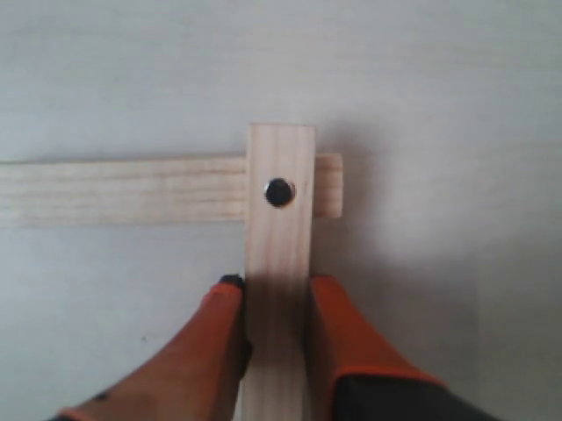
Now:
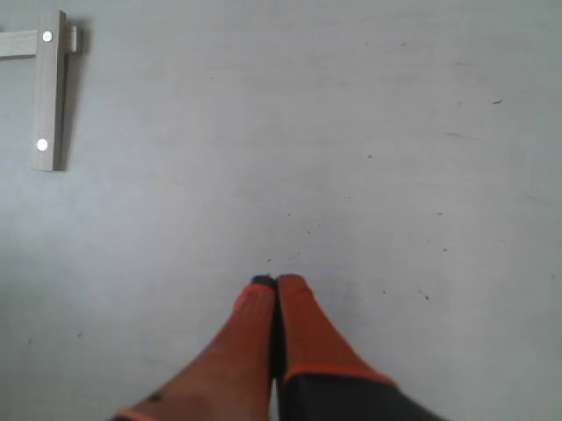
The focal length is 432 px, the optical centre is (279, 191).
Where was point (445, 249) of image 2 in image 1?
out of view
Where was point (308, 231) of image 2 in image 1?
out of view
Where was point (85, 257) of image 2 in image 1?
out of view
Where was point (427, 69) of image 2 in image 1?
out of view
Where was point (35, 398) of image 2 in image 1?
out of view
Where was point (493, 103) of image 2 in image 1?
out of view
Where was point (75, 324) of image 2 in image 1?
out of view
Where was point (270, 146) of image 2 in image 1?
out of view
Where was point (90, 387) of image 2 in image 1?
out of view
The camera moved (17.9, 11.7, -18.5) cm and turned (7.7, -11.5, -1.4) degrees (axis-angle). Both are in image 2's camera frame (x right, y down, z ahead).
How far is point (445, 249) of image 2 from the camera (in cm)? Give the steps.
Same point in image 1: out of view, so can't triangulate
Depth by eye ≈ 24.9 cm
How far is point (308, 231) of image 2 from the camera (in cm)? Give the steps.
Same point in image 1: out of view, so can't triangulate
Depth by eye ≈ 26.7 cm
